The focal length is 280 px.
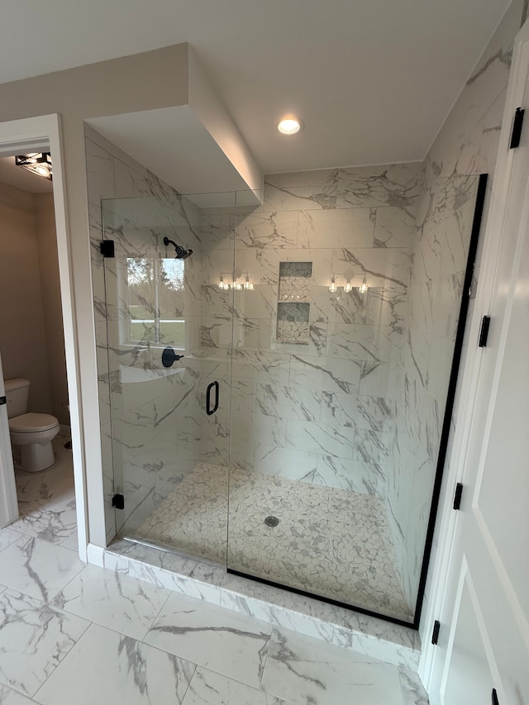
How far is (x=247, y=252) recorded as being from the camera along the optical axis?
2338 mm

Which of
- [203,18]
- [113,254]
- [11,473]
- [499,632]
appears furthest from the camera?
[11,473]

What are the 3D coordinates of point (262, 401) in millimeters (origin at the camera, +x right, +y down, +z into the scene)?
(-19, 444, 2520)

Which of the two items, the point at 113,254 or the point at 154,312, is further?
the point at 154,312

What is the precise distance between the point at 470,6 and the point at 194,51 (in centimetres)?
101

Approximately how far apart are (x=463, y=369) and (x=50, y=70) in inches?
87.6

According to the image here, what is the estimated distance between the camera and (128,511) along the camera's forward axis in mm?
1826

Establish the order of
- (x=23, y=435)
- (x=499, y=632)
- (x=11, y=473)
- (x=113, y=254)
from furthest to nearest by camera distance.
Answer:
(x=23, y=435), (x=11, y=473), (x=113, y=254), (x=499, y=632)

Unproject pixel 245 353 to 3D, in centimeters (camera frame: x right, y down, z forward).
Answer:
(-17, 1, 247)

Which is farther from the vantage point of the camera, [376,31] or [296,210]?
[296,210]

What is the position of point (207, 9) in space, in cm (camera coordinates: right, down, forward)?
(-20, -121, 98)

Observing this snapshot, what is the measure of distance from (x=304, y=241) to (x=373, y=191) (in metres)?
0.59

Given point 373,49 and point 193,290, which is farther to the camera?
point 193,290

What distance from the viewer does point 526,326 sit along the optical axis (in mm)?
680

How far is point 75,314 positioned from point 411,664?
2.28 m

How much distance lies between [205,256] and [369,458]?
86.3 inches

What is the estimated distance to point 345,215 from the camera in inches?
82.9

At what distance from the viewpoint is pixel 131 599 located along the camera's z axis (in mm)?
1472

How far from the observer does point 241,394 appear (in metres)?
2.55

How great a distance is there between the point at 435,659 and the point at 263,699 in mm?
703

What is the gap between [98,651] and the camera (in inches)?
48.7

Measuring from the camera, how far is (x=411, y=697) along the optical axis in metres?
1.12

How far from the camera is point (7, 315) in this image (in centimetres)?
263
